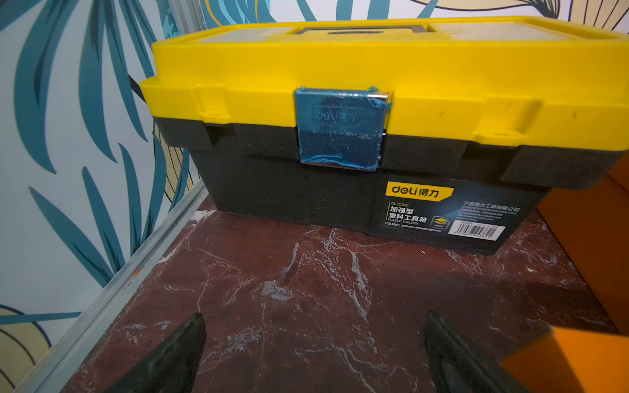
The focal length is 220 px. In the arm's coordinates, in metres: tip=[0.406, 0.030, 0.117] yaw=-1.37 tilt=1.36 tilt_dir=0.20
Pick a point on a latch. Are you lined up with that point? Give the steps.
Latch: pixel (339, 130)
Going straight down, the gripper lands at: (314, 388)
Offset right in the image: about 0.020 m
Offset up in the image: about 0.112 m
Image right, in the arm's axes = (cos(yaw), sin(yaw)) = (cos(-1.37), sin(-1.37)) = (0.199, -0.980)
Image up, in the arm's axes = (-sin(yaw), cos(yaw)) = (0.980, 0.199)
Move = offset right * image right + offset up * image up = 0.020 * (0.199, -0.980) + 0.112 * (0.980, 0.199) = (0.114, 0.003) m
Target = tip + move = (0.406, 0.030) + (0.114, 0.003) = (0.520, 0.033) m
Length of the move = sqrt(0.114^2 + 0.003^2) = 0.114 m
Lined up (within 0.02 m)? 0.114 >= 0.02, so no
